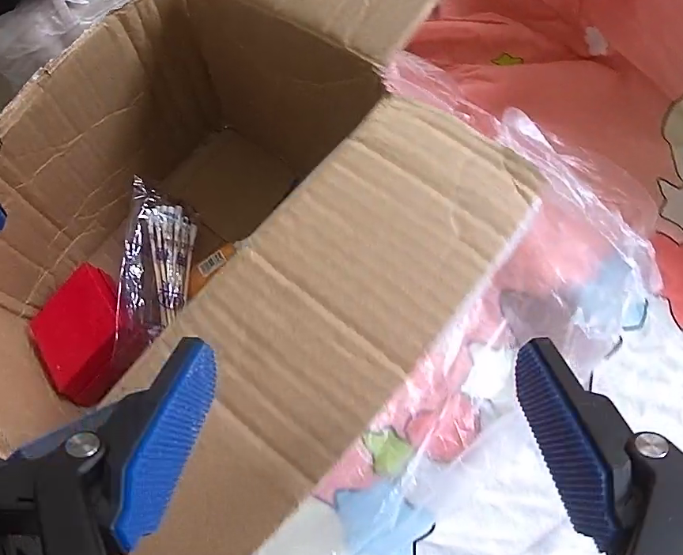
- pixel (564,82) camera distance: 38.2 cm
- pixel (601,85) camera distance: 38.4 cm
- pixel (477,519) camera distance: 27.9 cm
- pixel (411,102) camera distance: 20.4 cm
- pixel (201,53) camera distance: 30.1 cm
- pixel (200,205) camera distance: 35.9 cm
